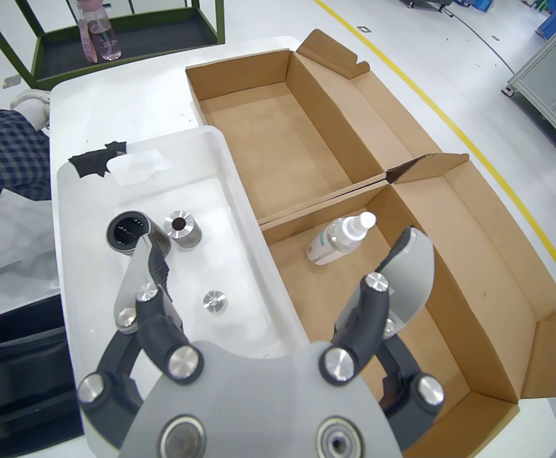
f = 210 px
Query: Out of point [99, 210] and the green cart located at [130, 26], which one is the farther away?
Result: The green cart located at [130, 26] is farther.
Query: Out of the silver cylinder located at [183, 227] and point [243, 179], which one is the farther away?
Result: Point [243, 179] is farther.
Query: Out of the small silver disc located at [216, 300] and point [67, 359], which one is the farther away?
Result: Point [67, 359] is farther.
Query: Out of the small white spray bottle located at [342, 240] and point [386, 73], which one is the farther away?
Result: Point [386, 73] is farther.
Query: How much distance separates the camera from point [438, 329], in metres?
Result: 0.289 m, roughly.
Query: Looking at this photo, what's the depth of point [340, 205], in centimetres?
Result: Roughly 29.4 cm.
